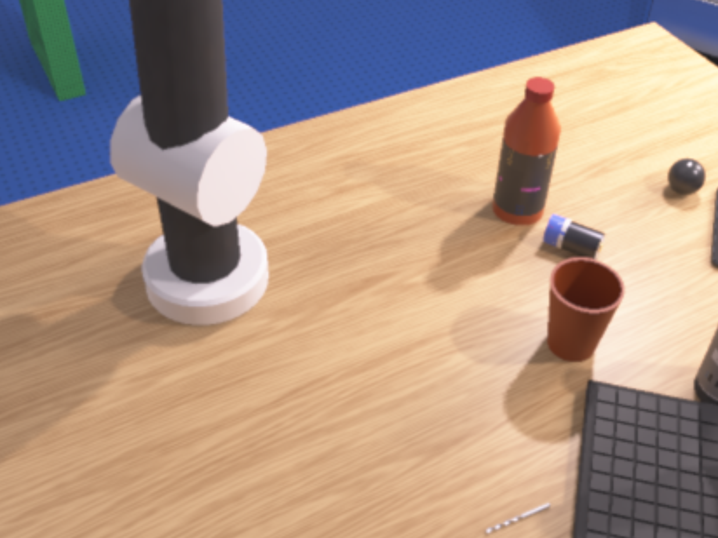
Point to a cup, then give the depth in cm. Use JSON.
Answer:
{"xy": [588, 291], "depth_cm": 87.5}

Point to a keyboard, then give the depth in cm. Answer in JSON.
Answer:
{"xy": [652, 526], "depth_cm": 73.6}

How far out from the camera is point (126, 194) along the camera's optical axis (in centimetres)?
104.0

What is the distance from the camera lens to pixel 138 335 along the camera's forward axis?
896 mm

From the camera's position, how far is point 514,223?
3.319 ft

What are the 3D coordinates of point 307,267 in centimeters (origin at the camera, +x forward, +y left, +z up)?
(96.3, 5.4, 0.2)

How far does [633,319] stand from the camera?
91.6 centimetres

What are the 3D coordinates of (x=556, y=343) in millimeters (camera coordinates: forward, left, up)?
(867, -192, -73)

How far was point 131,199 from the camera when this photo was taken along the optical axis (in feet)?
3.393

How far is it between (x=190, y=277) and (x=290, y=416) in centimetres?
17.3

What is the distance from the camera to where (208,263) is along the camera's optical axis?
34.54 inches

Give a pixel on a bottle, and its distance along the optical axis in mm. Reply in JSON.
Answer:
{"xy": [527, 155], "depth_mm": 941}

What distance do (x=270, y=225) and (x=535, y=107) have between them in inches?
12.53

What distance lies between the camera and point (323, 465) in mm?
795

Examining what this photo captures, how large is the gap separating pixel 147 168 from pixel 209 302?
15.4 cm

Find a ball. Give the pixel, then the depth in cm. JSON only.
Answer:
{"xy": [687, 176], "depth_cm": 102.3}

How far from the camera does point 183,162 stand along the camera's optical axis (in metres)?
0.774
